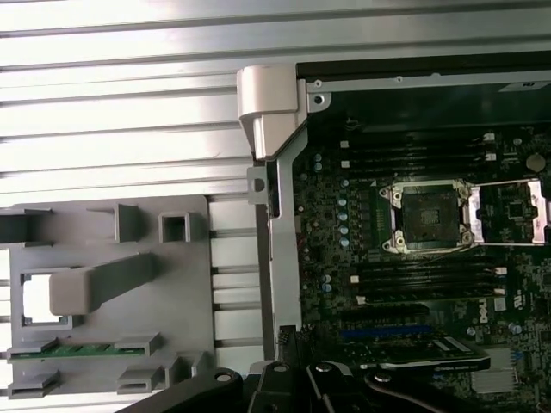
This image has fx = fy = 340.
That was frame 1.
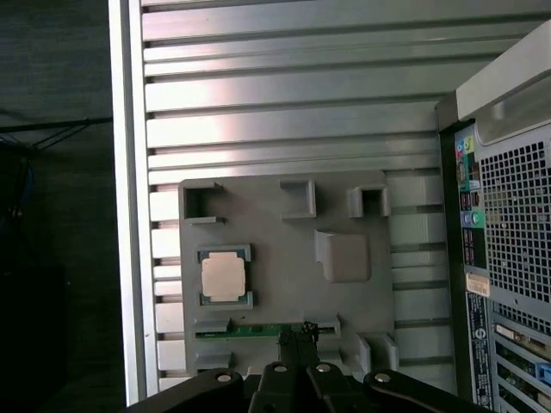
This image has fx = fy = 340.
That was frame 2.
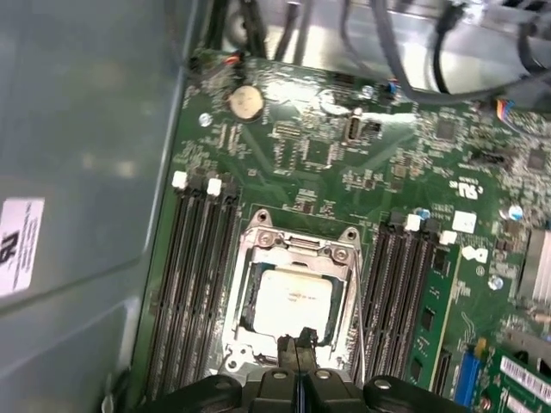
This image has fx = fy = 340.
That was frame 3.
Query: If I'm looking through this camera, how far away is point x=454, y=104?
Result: 209mm
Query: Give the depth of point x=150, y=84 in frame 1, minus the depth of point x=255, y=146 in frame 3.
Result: 167mm
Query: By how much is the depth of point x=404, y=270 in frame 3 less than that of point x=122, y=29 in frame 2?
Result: 167mm
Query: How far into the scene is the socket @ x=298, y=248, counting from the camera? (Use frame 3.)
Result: 207mm
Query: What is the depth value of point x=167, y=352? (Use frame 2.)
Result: 363mm
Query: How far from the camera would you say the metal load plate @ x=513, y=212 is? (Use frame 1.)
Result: 355mm
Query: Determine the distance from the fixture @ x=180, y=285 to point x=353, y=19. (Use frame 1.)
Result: 350mm
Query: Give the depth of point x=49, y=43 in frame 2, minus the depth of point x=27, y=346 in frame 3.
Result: 1146mm
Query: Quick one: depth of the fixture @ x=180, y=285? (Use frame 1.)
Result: 368mm
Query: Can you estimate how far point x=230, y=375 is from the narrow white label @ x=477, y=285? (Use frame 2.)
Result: 294mm
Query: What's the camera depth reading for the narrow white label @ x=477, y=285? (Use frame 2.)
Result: 317mm
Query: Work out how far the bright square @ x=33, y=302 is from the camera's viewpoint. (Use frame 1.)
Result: 351mm
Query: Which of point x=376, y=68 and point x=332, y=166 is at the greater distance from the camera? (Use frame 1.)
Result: point x=332, y=166
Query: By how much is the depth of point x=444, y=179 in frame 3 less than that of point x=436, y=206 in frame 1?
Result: 142mm
